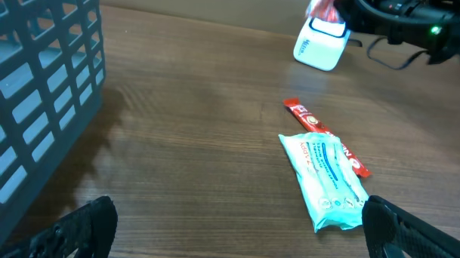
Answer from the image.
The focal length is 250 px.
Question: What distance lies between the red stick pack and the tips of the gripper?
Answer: 275 mm

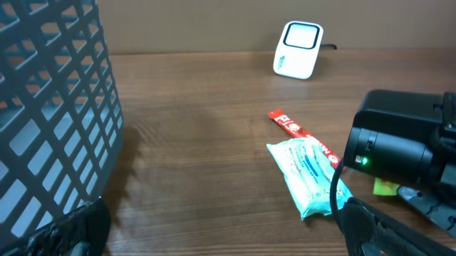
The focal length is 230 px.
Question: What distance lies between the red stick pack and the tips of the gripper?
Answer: 321 mm

